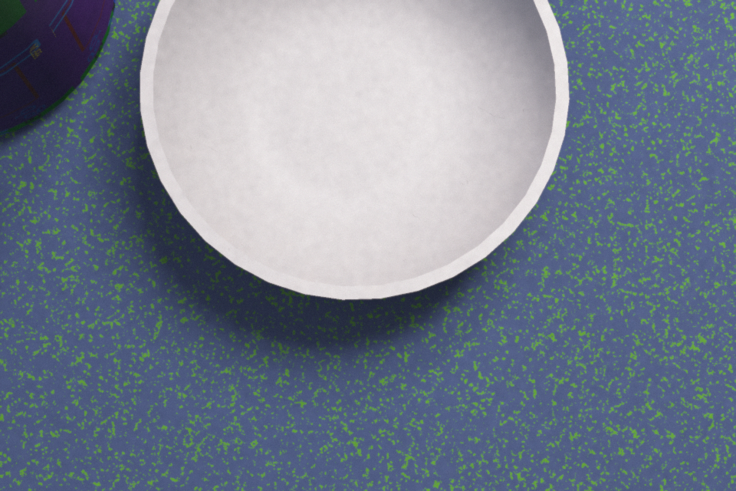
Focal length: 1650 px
What's the depth of pixel (707, 361) in this frame?
A) 0.403 metres
B) 0.227 metres
=> A) 0.403 metres
is the bowl @ (354, 133) closer than 0.5 metres to the camera
A) Yes
B) No
=> A) Yes
Tell me the distance from the viewpoint to pixel (395, 59).
A) 0.260 metres
B) 0.105 metres
C) 0.410 metres
D) 0.165 metres
=> C) 0.410 metres
Say whether pixel (504, 317) is located less than 0.8 metres from the camera that shot this.
A) Yes
B) No
=> A) Yes
